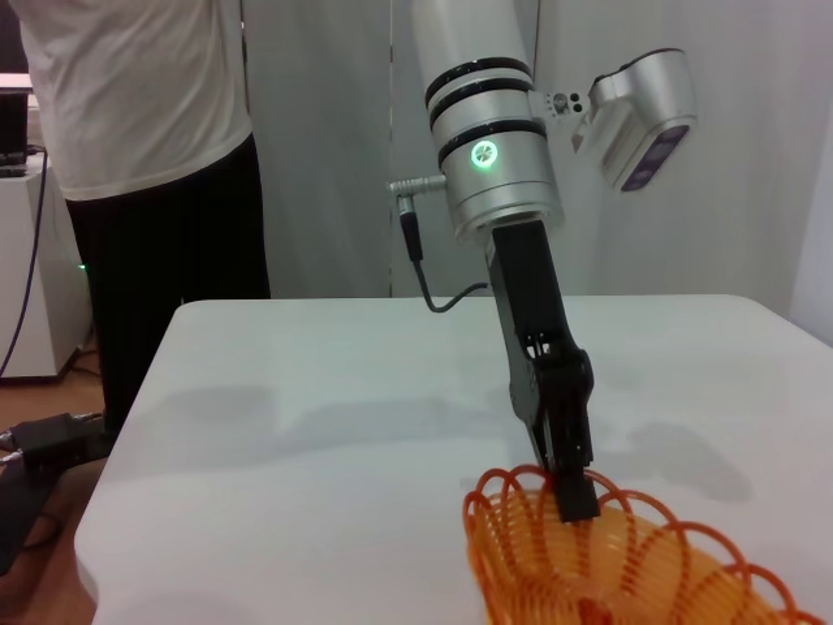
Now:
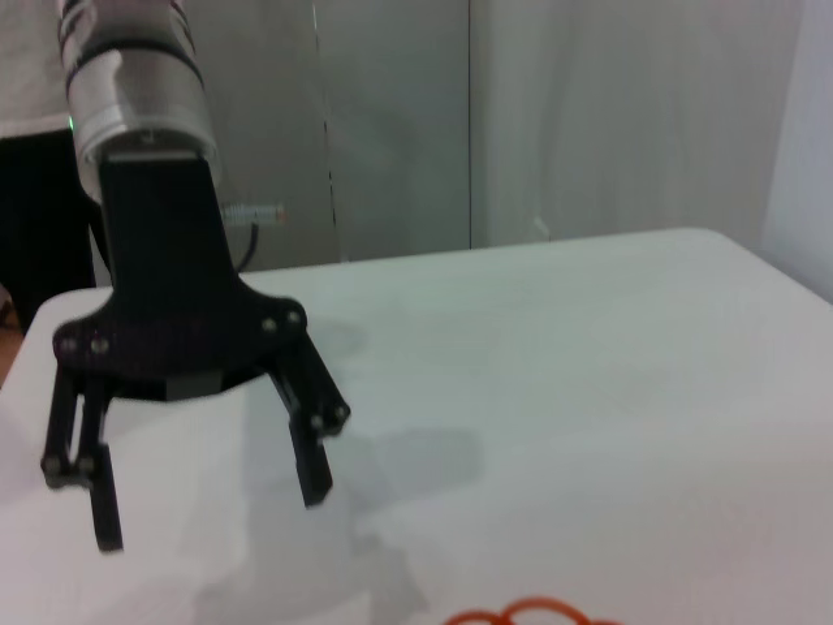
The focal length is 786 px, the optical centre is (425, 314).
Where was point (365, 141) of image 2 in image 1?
[426, 221]
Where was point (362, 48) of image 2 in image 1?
[432, 139]
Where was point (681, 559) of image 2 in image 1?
[702, 510]
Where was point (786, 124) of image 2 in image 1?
[811, 208]
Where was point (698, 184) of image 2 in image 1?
[734, 265]
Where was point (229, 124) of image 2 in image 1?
[305, 197]
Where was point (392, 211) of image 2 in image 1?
[445, 288]
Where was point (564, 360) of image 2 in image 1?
[610, 375]
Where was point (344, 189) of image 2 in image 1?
[402, 264]
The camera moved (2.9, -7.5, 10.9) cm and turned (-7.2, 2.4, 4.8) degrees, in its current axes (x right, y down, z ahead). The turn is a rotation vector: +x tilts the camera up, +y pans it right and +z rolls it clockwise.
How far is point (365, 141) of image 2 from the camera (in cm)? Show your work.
Match in image 1: (426, 221)
Lens distortion: small
With the camera's turn undone = (426, 221) rotated by (7.2, -2.4, -4.8) degrees = (381, 120)
Parallax in y = 120 - 141 = -21 px
Pixels from centre = 120 - 314 = -194 px
Depth = (focal length * move down - pixels from centre * move ahead) / parallax = (786 * (-7.5) - (-194) * 10.9) / (-21) = (-5895 - (-2114.6)) / (-21) = -3780.4 / (-21) = 180.0 cm
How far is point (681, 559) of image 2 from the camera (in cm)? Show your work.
Match in image 1: (702, 510)
Lens distortion: small
With the camera's turn undone = (702, 510) rotated by (7.2, -2.4, -4.8) degrees = (671, 384)
Parallax in y = 384 - 559 = -175 px
Pixels from centre = 384 - 314 = 70 px
Depth = (focal length * move down - pixels from centre * move ahead) / parallax = (786 * (-7.5) - 70 * 10.9) / (-175) = (-5895 - 763) / (-175) = -6658 / (-175) = 38.0 cm
